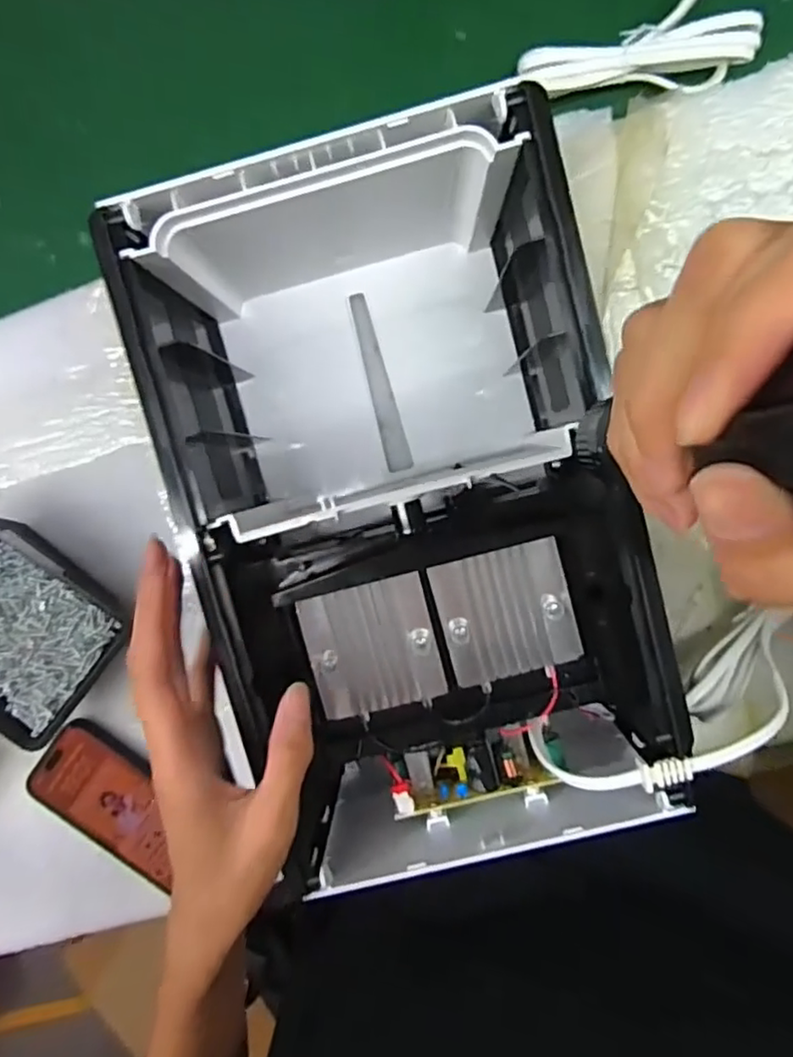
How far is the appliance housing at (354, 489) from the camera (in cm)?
35.8
